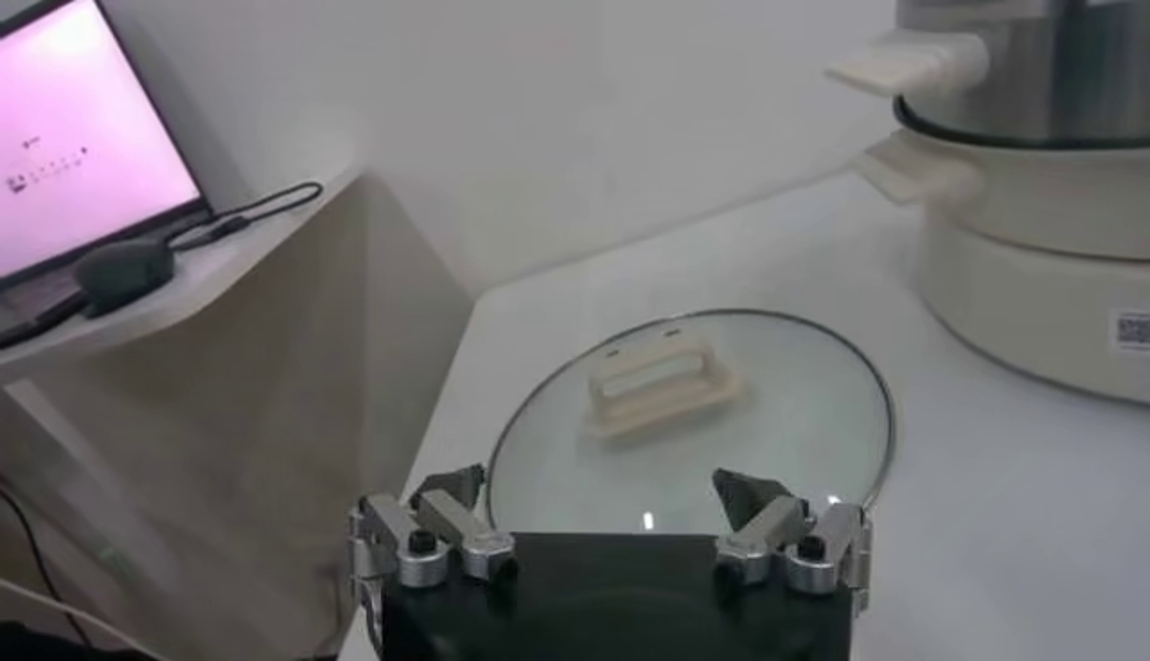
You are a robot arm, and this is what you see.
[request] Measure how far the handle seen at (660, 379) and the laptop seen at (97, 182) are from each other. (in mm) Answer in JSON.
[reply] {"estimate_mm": 665}
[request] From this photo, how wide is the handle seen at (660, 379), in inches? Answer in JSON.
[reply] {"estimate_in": 2.1}
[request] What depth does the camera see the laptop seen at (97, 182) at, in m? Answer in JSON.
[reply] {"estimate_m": 0.645}
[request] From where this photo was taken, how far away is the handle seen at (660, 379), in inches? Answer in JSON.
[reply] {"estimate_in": 15.7}
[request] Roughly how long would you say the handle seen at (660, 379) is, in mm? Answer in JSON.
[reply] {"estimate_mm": 88}
